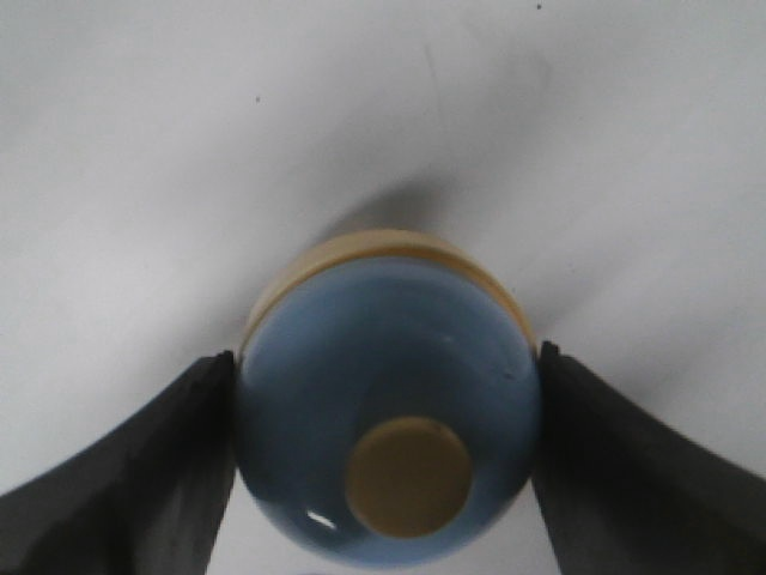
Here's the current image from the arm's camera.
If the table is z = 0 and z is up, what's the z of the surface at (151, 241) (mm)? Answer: 0
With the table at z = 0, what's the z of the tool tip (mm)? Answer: 36
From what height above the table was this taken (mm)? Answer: 150
